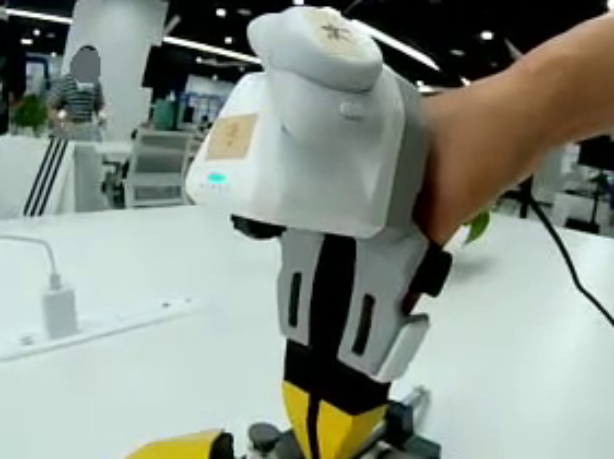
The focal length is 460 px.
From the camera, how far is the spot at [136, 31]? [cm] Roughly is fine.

The camera is 558 cm from the spot at [136, 31].

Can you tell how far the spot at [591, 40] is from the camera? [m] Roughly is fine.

Its depth is about 0.17 m.

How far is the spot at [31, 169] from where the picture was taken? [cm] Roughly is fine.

I'd estimate 100 cm.

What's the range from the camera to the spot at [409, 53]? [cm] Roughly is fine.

Somewhere near 583 cm.

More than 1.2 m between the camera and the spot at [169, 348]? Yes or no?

No.

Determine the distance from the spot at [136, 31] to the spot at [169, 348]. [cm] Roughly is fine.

Roughly 623 cm.

